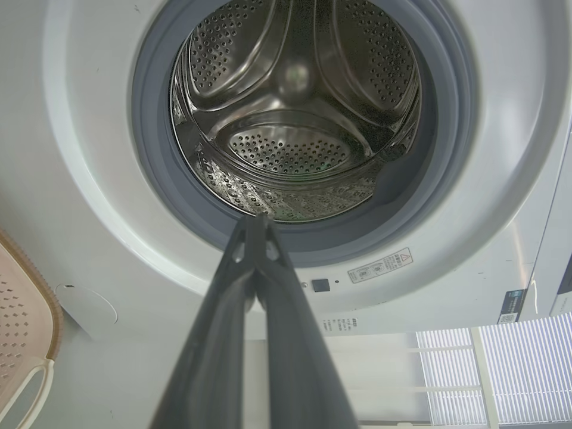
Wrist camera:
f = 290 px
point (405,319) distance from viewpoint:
42 centimeters
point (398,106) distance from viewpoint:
63 centimeters
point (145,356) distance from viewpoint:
70 centimeters
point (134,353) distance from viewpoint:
67 centimeters
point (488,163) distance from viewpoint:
30 centimeters
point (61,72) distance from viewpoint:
27 centimeters
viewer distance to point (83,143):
32 centimeters
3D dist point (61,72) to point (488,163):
43 centimeters
